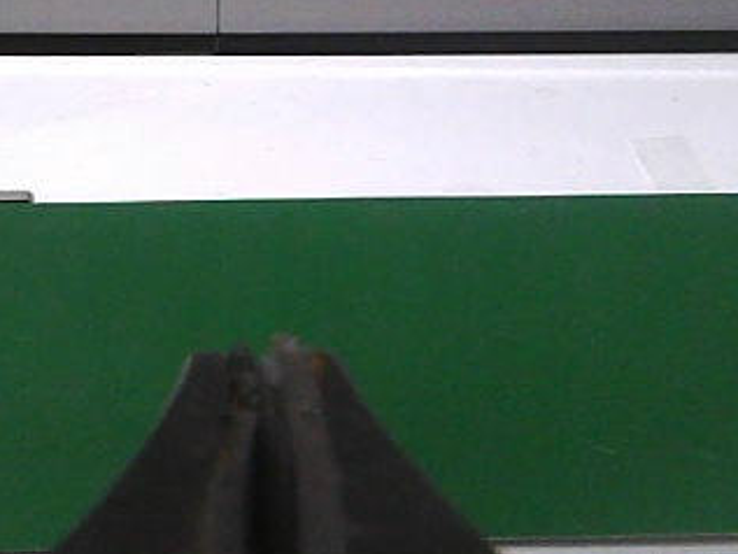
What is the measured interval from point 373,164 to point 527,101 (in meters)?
0.10

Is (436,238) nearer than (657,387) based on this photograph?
No

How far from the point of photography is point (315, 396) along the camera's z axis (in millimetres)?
98

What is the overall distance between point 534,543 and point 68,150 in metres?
0.32

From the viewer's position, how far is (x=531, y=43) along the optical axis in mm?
649

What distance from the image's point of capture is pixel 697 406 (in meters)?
0.39

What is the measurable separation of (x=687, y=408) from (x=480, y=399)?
0.07 m

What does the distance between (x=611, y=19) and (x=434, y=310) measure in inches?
11.88

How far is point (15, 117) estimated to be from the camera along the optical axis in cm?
56.9

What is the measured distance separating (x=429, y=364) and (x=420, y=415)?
0.072 feet

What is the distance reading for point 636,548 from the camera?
1.159 feet

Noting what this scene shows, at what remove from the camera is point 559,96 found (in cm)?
62.3

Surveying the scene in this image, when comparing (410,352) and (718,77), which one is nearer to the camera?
(410,352)

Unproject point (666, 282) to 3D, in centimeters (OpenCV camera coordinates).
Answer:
(10.7, 0.1, 43.0)

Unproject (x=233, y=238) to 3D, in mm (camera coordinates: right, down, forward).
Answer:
(-50, -14, 425)

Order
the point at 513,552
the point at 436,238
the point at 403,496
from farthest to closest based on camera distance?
1. the point at 436,238
2. the point at 513,552
3. the point at 403,496

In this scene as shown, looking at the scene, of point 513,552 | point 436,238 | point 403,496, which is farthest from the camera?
point 436,238

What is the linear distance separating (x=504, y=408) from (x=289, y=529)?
0.30 meters

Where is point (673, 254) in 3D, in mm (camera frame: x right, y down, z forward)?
(113, -9, 440)

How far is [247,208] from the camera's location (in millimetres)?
438

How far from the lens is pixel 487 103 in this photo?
614 millimetres

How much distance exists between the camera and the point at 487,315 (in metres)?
0.41

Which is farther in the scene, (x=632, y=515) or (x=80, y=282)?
(x=80, y=282)
